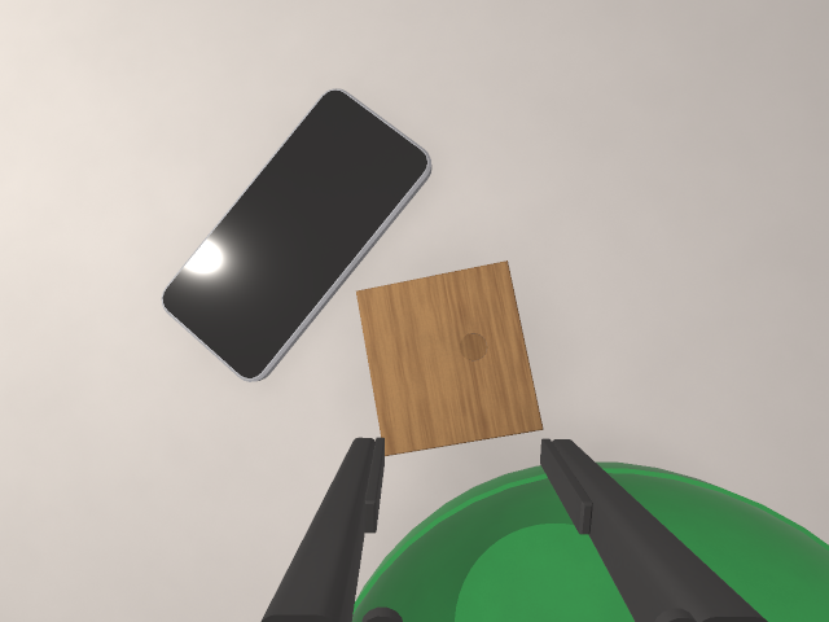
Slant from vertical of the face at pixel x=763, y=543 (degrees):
24 deg
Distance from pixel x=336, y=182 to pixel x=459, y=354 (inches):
4.7 inches
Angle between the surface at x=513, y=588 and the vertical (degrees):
90 deg
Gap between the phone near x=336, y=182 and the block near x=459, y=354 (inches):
0.9 inches
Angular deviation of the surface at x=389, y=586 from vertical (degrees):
29 deg
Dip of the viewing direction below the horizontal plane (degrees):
83 deg
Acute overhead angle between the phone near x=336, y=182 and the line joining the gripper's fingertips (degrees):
51 deg
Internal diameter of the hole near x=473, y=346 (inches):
0.4 inches
